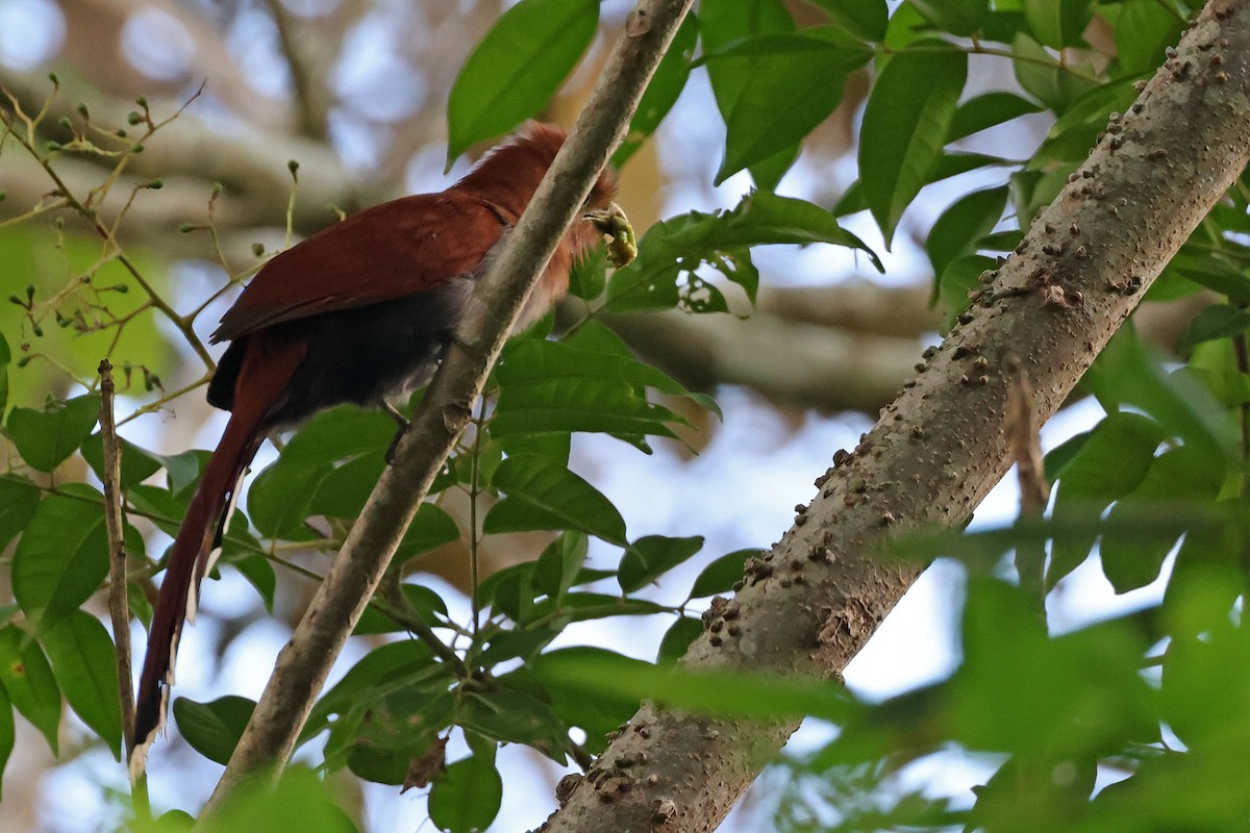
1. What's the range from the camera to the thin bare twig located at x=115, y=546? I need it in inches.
38.0
